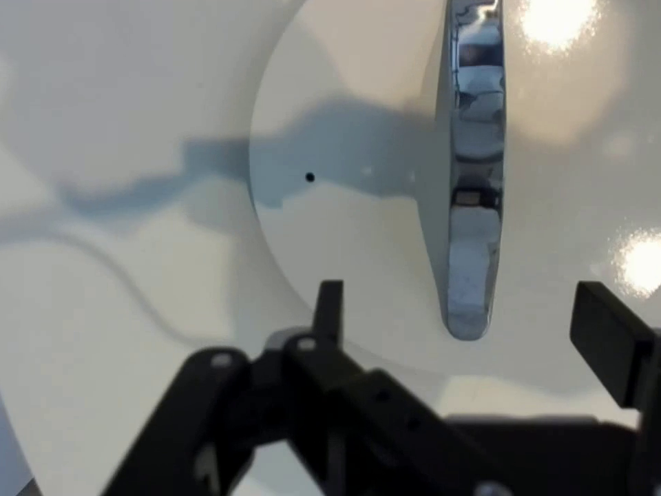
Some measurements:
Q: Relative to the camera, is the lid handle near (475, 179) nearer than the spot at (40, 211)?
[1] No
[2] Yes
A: [2]
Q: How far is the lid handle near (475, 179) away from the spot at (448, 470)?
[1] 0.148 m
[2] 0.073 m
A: [1]
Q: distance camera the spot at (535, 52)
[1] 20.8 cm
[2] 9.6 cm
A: [1]
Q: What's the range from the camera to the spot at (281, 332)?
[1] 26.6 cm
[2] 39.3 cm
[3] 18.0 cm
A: [1]
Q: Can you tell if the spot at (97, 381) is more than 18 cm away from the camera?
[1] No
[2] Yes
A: [2]
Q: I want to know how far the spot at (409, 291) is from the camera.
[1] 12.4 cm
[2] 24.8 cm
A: [2]
